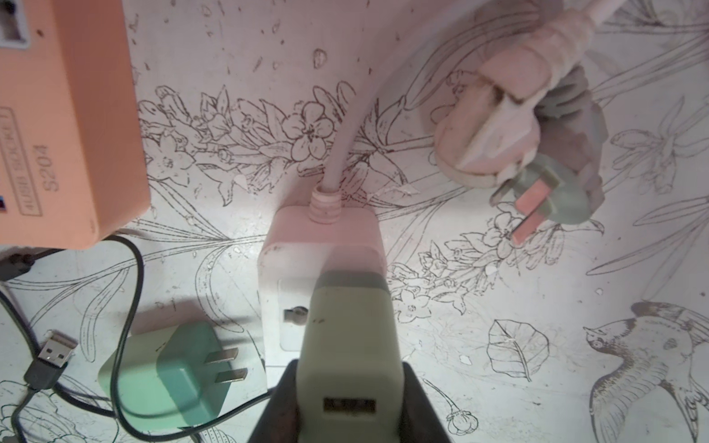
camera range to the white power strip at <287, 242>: 10.7 cm
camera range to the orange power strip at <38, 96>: 8.6 cm
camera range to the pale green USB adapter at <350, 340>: 7.7 cm
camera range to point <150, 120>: 11.8 cm
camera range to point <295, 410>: 7.3 cm
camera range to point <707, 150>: 13.2 cm
